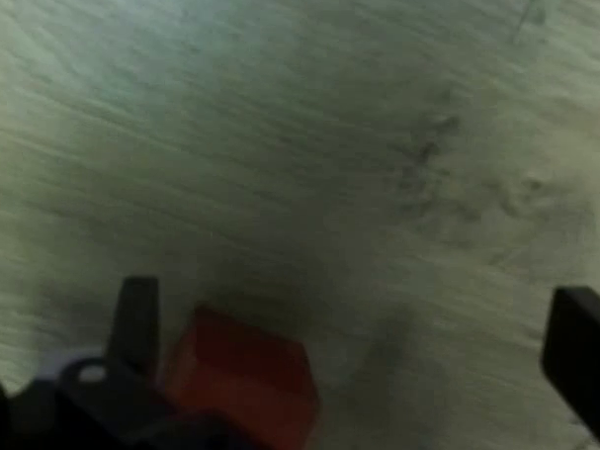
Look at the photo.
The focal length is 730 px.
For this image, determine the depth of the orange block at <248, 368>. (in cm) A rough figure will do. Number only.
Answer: 20
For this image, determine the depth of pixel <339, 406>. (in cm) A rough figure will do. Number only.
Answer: 25
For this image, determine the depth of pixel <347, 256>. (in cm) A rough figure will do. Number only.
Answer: 24
